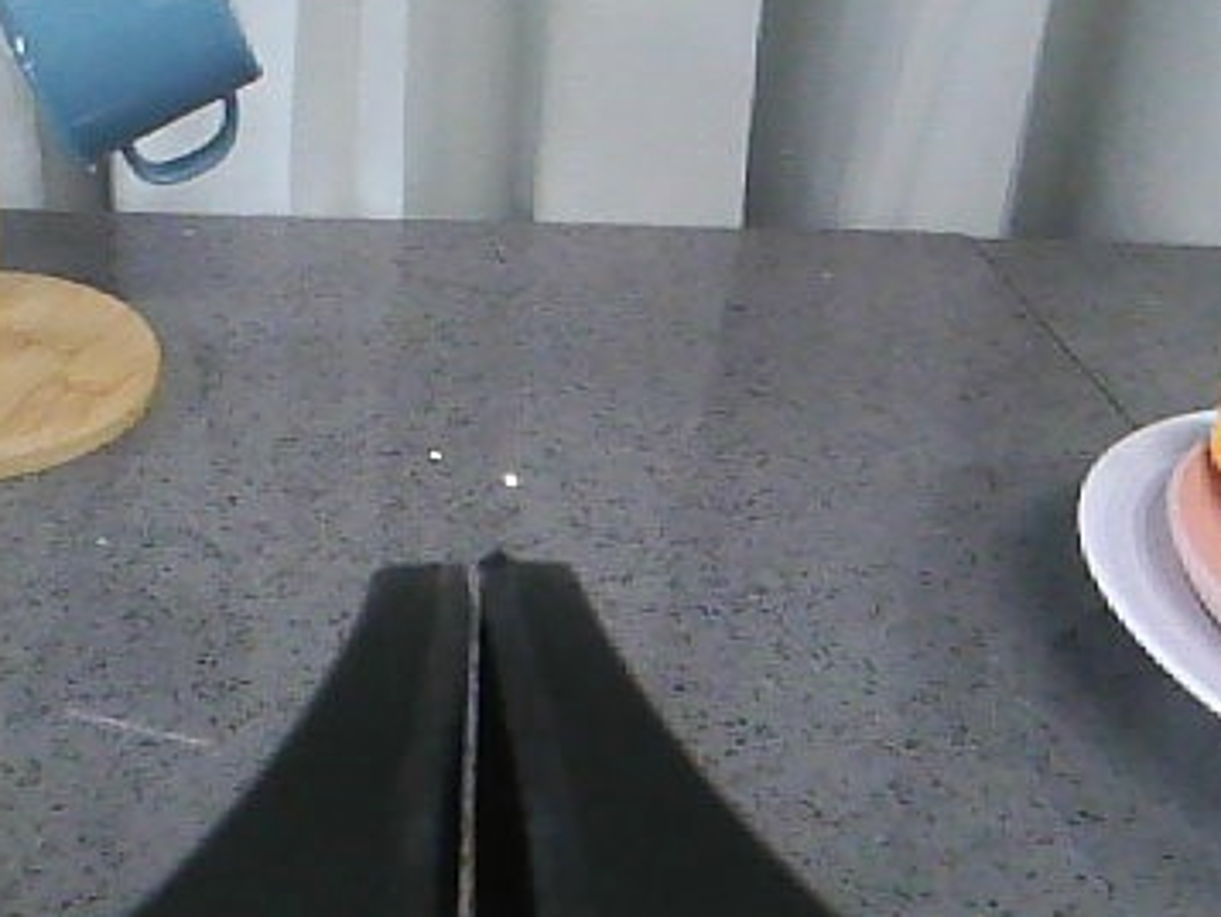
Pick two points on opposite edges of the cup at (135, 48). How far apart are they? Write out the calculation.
Actual size ≈ 6.5 cm
Endpoints: (36, 94), (229, 6)
Apparent size = √((229 - 36)² + (94 - 6)²) = 212 px
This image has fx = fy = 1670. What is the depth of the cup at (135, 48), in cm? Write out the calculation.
Distance = focal length × actual size / apparent size = 1670 × 6.5 / 212 = 51.2 cm
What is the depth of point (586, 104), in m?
0.731
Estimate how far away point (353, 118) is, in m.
0.728
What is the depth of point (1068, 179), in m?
0.802
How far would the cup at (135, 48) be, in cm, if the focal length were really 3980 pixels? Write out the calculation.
Distance = focal length × actual size / apparent size = 3980 × 6.5 / 212 = 122.0 cm
